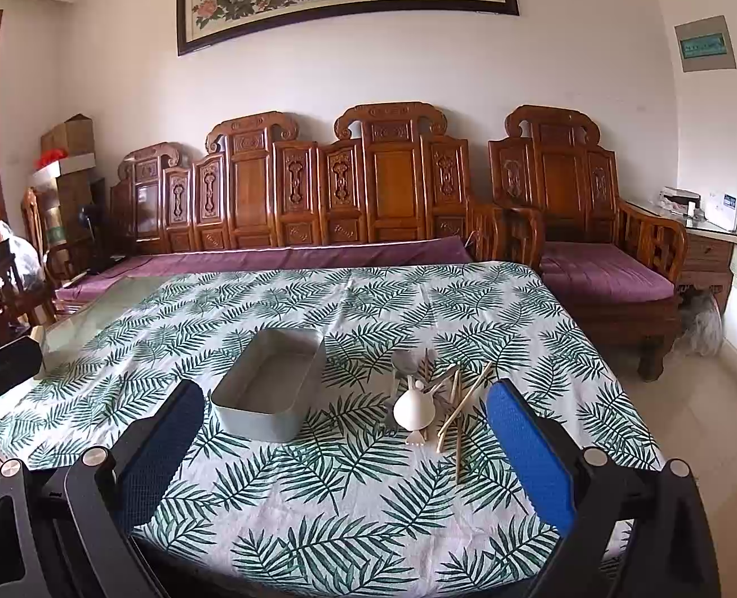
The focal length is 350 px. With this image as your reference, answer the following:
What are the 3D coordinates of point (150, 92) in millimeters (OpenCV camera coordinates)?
(-1270, -1219, 1472)

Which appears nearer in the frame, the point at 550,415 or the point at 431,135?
the point at 550,415

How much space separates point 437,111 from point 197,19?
1.42 metres

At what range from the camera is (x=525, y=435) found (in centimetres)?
9.1

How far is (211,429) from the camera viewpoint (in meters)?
0.43

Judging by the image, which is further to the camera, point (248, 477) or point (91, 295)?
point (91, 295)

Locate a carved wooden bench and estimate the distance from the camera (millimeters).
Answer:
(292, 201), 1581 millimeters

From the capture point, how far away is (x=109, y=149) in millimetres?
1619

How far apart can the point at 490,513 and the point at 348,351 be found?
37.4cm

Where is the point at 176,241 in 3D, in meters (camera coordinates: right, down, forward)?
(-1.058, -0.315, 1.693)

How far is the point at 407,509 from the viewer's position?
12.60 inches

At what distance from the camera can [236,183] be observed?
1593 millimetres

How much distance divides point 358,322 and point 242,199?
122.6 cm

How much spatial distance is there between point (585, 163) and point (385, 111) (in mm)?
999

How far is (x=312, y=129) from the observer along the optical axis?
4.995 ft

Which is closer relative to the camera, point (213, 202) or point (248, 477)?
point (248, 477)

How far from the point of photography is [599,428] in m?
0.38

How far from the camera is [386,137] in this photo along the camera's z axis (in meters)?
1.46
